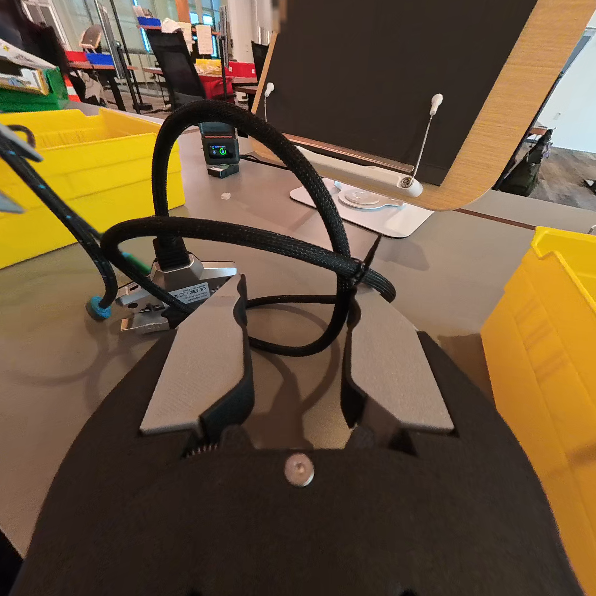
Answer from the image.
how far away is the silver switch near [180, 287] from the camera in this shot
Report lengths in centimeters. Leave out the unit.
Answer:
20.0
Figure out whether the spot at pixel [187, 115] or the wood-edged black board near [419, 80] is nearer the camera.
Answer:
spot at pixel [187, 115]
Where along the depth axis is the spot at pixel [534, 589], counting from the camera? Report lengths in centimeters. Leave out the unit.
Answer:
3.7
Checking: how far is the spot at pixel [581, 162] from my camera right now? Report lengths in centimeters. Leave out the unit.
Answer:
399.5
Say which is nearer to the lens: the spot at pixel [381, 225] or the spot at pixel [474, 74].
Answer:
spot at pixel [474, 74]
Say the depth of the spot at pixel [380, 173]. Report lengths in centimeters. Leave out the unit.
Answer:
28.0
